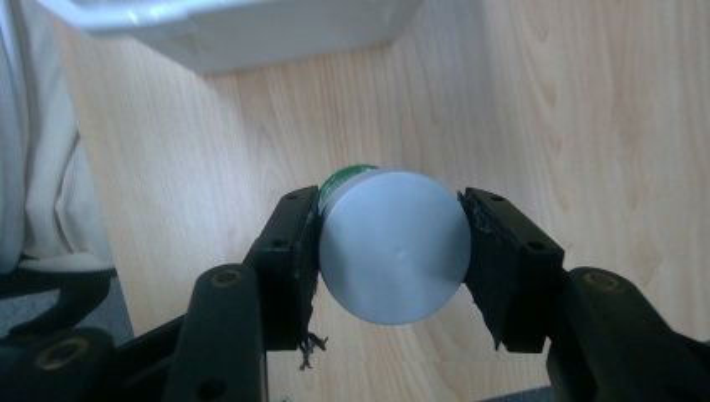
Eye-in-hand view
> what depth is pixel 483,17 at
Close to 0.271m.
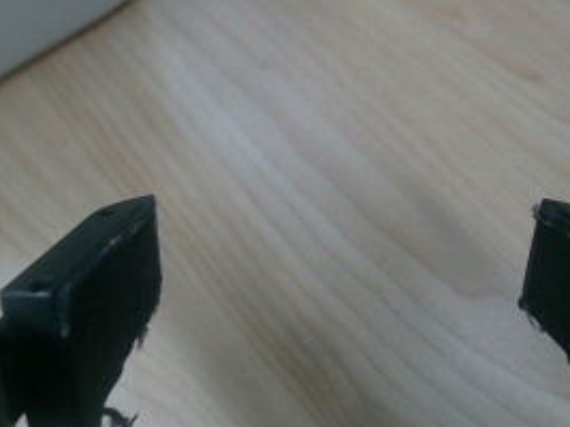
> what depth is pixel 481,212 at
Close to 0.188m.
